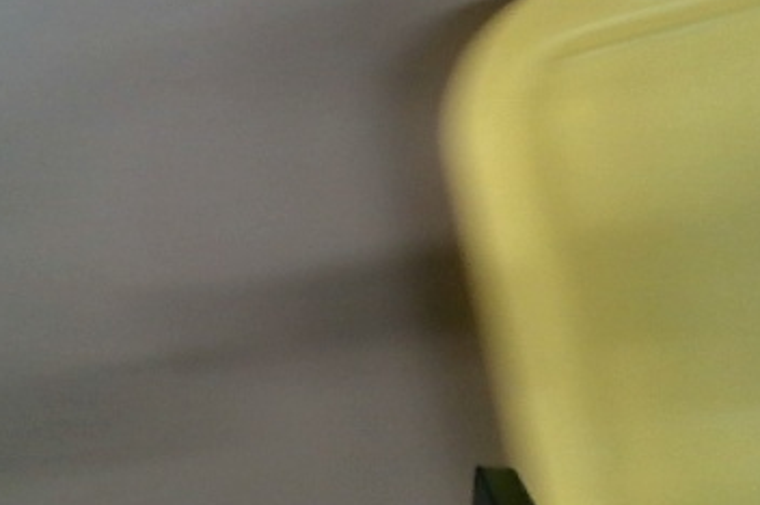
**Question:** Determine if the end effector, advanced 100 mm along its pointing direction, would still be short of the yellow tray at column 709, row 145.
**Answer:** no

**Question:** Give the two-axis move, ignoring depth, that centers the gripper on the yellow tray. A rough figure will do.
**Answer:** Pointing the fingers straight at the yellow tray calls for a shift of 132 mm to the right and 61 mm up.

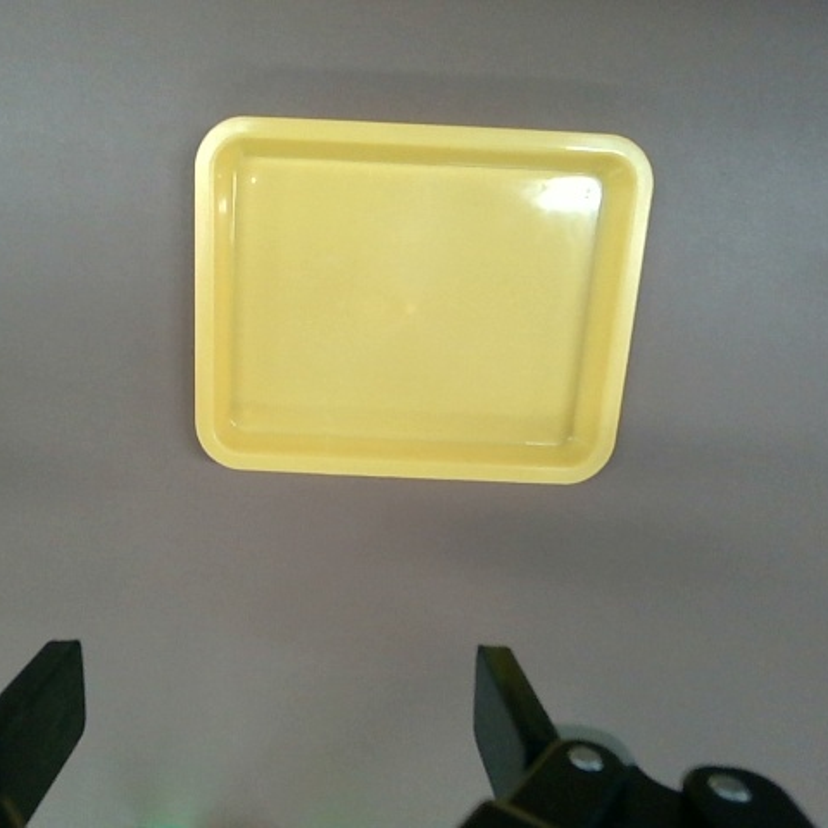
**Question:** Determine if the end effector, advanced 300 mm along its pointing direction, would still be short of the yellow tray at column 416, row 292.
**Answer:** yes

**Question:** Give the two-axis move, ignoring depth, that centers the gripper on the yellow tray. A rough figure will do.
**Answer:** Pointing the fingers straight at the yellow tray calls for a shift of 82 mm to the right and 115 mm up.

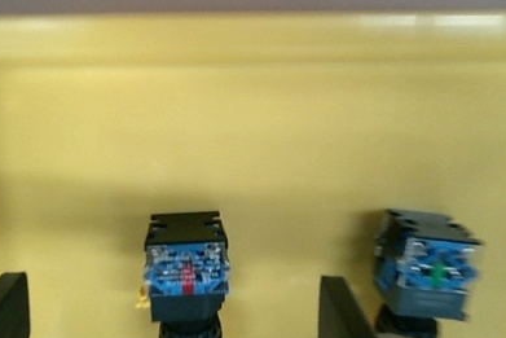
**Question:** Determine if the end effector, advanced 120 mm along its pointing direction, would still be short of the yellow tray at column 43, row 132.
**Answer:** no

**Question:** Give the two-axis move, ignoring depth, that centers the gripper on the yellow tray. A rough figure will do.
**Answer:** Pointing the fingers straight at the yellow tray calls for a shift of 63 mm to the left and 41 mm up.

